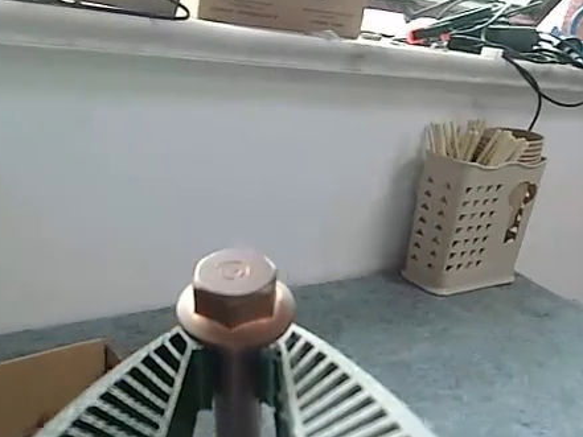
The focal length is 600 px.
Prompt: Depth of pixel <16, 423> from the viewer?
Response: 371 mm

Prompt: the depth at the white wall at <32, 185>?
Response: 476 mm

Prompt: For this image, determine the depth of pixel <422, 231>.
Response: 709 mm

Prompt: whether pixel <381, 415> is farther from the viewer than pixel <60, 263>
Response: Nope

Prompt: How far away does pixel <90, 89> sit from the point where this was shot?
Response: 479 mm

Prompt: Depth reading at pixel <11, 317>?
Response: 499 mm

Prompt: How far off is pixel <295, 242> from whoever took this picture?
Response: 653 mm

